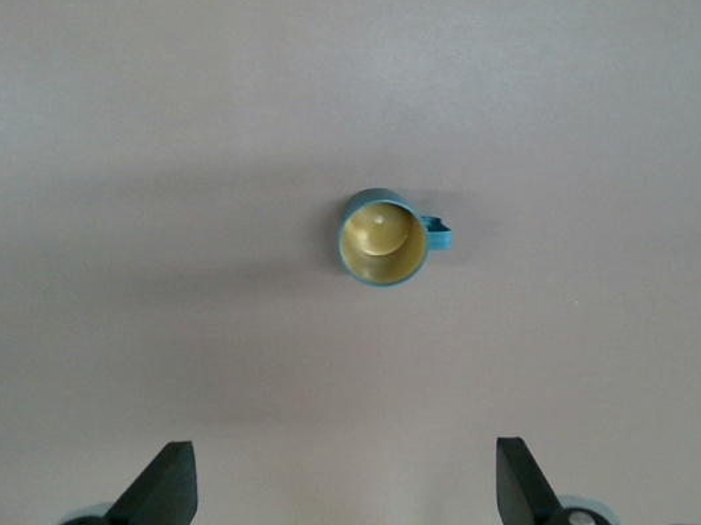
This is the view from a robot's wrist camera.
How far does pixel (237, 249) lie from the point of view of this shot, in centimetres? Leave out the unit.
56.2
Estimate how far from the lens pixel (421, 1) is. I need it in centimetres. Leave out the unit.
49.1
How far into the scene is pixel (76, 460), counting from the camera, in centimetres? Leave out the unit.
63.7
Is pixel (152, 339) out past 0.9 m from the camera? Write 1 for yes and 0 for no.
0
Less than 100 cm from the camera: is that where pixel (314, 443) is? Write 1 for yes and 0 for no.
1
